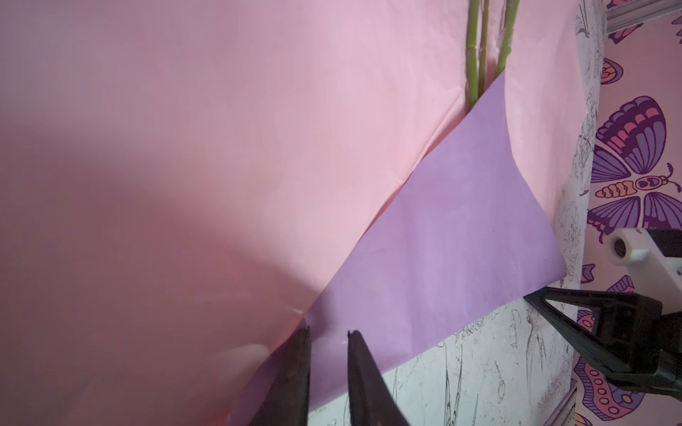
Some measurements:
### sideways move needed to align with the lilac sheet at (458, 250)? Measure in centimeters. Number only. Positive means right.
+8.7

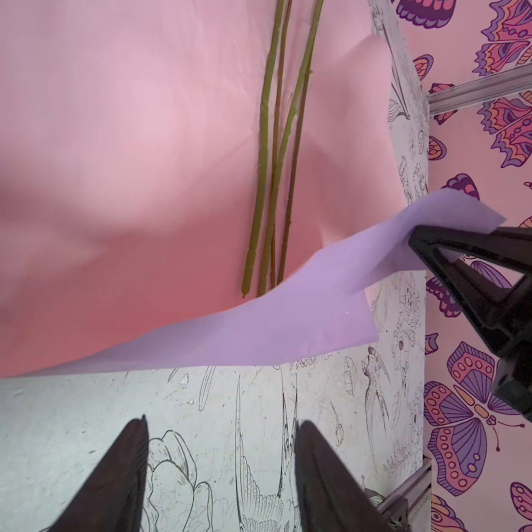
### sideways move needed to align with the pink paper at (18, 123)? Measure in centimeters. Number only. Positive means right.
-7.9

